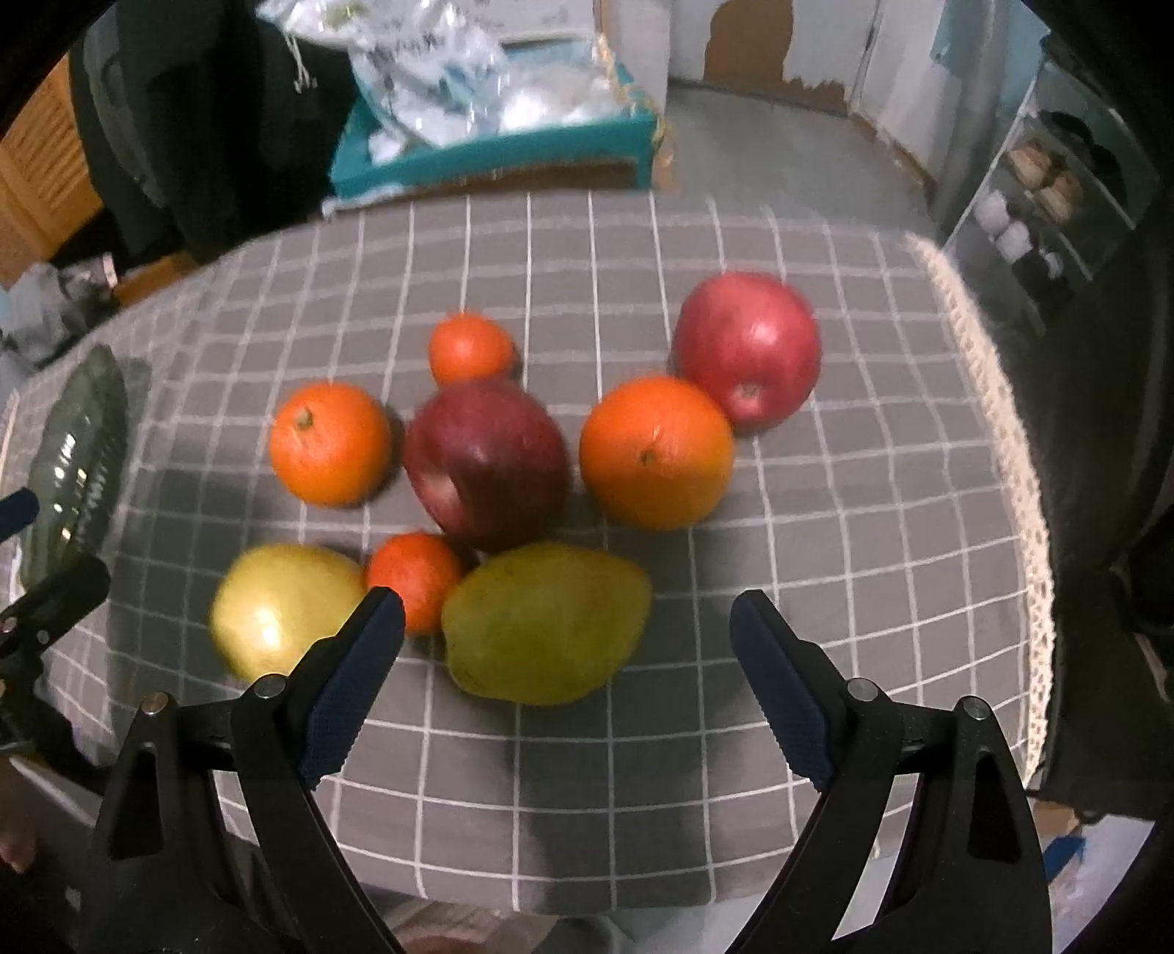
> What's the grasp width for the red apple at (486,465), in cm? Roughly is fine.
6 centimeters
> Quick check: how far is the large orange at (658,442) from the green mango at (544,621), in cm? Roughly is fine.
8 centimeters
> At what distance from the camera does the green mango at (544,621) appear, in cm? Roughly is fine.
14 centimeters
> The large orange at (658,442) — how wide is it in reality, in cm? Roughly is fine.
6 centimeters
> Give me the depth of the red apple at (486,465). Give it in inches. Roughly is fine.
6 inches
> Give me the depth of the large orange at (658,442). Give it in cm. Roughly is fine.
17 centimeters
